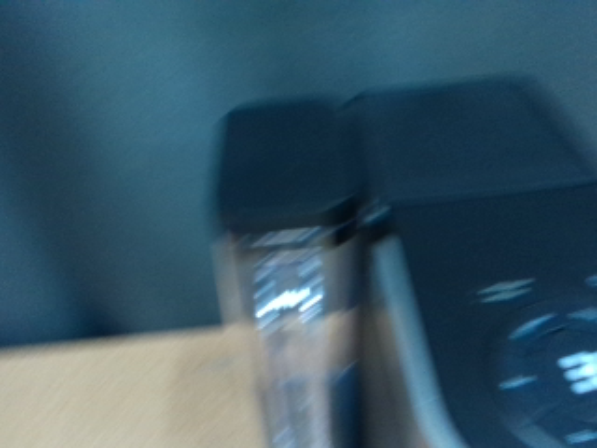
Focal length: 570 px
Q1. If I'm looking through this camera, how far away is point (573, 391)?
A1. 19.0 cm

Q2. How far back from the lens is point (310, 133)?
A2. 33.9 cm

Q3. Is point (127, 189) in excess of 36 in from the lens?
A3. no

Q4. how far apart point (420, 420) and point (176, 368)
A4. 45.4 cm

